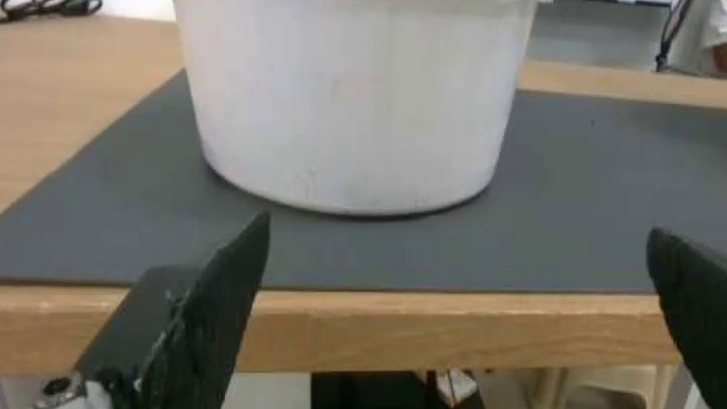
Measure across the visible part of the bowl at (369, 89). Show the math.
Actual span: about 18.4 cm
Opposite edges: (184, 63), (510, 109)
Span in pixels = sqrt((510 - 184)^2 + (109 - 63)^2) = 329 px
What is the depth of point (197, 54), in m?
0.247
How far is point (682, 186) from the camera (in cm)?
39.3
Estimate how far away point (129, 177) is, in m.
0.286
